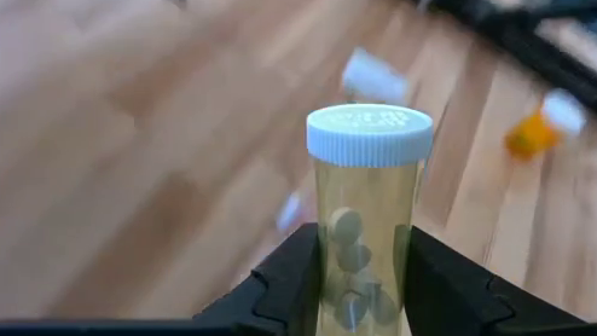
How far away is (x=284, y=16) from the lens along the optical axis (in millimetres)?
424

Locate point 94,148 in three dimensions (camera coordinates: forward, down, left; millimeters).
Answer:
(297, -14, 147)

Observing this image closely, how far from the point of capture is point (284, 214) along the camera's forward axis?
30.9cm

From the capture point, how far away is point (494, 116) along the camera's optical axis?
1.446 feet

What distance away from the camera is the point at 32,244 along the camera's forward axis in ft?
0.836

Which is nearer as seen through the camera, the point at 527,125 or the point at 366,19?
the point at 527,125

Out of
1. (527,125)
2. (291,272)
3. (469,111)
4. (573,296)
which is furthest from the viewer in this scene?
(469,111)

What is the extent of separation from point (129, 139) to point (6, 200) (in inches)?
3.33

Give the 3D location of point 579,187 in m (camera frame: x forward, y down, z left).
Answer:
(0.423, 0.023, -0.324)

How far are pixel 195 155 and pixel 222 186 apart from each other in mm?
34

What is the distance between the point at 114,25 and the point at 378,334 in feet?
1.179

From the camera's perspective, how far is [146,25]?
0.365m

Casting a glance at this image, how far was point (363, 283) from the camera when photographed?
8.7 centimetres

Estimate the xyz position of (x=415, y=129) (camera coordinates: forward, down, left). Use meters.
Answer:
(0.076, -0.008, -0.023)

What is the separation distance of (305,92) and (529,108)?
0.977ft

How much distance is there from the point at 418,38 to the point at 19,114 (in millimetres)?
408

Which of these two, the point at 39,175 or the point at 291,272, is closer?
the point at 291,272

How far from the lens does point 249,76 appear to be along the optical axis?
369 mm

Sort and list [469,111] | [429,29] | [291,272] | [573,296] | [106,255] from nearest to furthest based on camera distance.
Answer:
1. [291,272]
2. [106,255]
3. [573,296]
4. [469,111]
5. [429,29]

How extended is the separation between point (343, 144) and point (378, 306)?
39 mm

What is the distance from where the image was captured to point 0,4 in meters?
0.335

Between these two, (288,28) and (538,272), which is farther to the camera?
(288,28)

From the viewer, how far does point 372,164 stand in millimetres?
77
